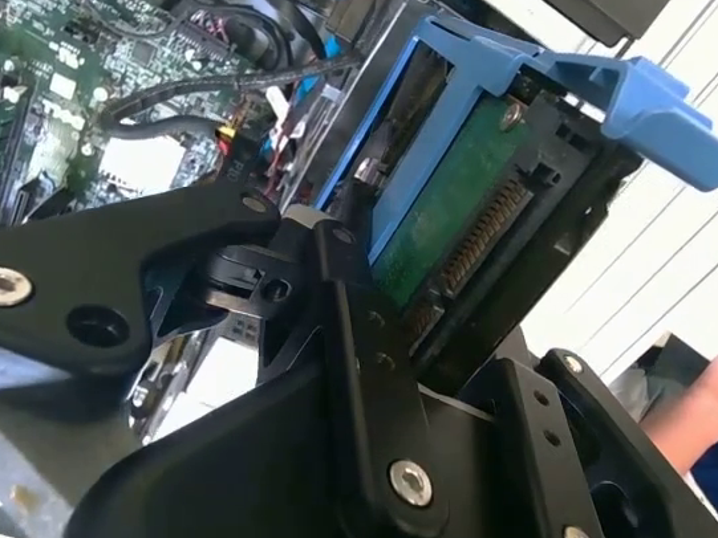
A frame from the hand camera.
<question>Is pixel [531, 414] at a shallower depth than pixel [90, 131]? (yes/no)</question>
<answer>Yes</answer>
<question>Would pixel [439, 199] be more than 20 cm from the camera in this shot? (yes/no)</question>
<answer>No</answer>
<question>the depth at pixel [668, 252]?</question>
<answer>41.6 cm</answer>
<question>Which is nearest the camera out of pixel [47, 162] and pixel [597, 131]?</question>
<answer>Pixel [597, 131]</answer>
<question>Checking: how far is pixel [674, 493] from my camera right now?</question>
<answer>9.1 cm</answer>
